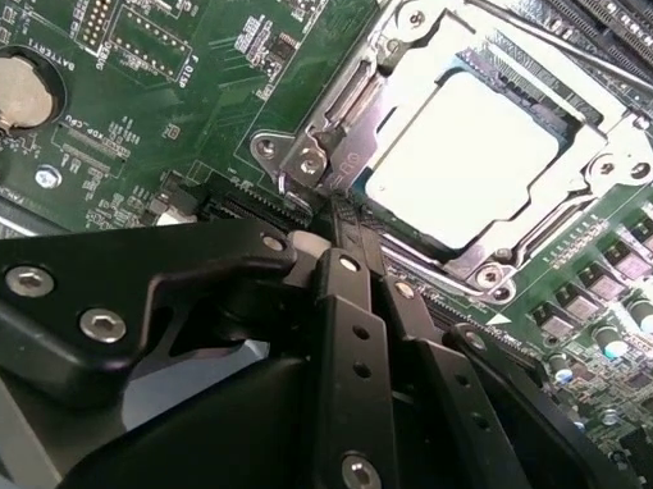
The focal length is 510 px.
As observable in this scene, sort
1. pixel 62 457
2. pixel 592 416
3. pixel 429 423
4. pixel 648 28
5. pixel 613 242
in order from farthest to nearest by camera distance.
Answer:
pixel 592 416 → pixel 613 242 → pixel 648 28 → pixel 429 423 → pixel 62 457

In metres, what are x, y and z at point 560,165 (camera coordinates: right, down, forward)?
(0.065, -0.022, 0.143)

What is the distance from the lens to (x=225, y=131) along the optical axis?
0.482 ft

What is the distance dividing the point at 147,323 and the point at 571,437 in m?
0.080

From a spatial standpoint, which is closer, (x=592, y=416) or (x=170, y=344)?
(x=170, y=344)

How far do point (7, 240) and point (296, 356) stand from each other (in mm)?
49

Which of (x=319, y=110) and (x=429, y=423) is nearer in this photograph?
(x=429, y=423)

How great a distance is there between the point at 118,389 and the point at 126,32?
0.102 m

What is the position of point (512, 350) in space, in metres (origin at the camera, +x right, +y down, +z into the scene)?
(0.068, 0.039, 0.187)

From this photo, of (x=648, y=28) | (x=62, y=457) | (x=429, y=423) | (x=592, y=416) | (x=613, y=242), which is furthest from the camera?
(x=592, y=416)

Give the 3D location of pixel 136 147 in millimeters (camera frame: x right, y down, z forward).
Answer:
(-57, -29, 150)

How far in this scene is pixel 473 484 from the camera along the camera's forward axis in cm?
7.1

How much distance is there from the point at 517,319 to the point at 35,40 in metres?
0.174

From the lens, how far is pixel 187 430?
6.5cm

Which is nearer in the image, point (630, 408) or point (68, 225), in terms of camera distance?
point (68, 225)

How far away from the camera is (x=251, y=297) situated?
0.342ft

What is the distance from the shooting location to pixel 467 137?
13.8cm

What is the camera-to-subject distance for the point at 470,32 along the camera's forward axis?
4.98 inches

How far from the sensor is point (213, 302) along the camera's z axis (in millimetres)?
103

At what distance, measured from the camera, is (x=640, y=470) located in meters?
0.205

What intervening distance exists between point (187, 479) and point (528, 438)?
69 mm

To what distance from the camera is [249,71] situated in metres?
0.138
